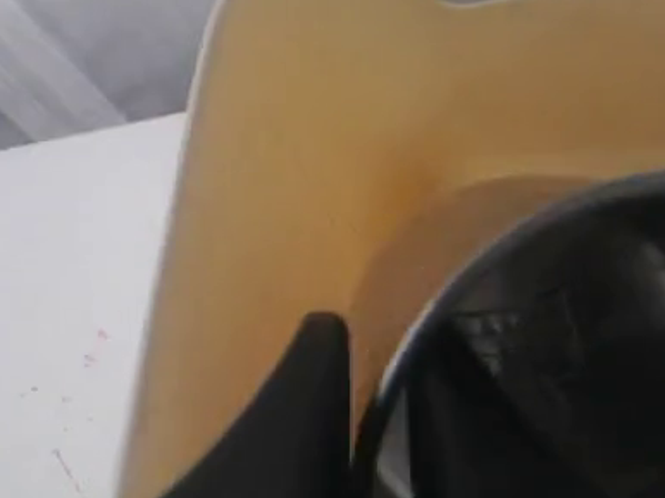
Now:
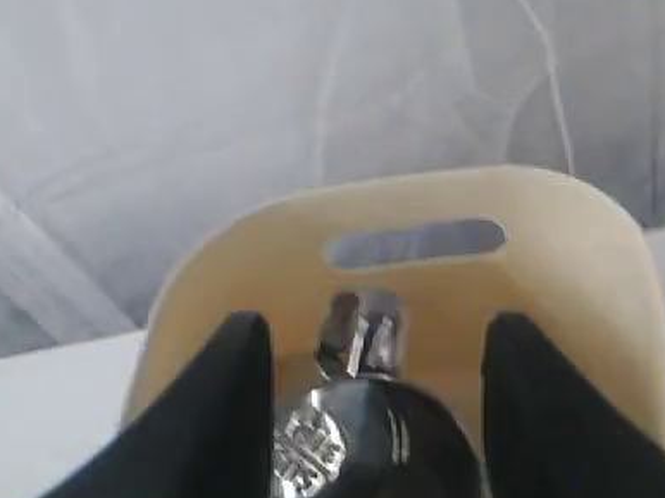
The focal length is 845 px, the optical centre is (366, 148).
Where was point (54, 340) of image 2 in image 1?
[31, 139]
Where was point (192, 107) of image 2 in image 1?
out of view
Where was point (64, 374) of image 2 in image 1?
[52, 168]
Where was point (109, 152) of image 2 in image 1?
out of view
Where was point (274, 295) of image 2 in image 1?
[353, 31]
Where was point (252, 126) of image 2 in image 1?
out of view
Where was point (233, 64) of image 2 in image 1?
out of view
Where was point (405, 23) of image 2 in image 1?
out of view
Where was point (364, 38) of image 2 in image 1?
out of view
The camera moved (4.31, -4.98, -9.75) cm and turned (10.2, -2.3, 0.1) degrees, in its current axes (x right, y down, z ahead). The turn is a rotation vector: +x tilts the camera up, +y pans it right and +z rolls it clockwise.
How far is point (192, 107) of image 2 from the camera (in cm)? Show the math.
In image 1: out of view, so can't triangulate
Estimated depth: about 45.1 cm
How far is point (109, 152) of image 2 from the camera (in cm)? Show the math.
In image 1: out of view, so can't triangulate
Estimated depth: about 47.6 cm
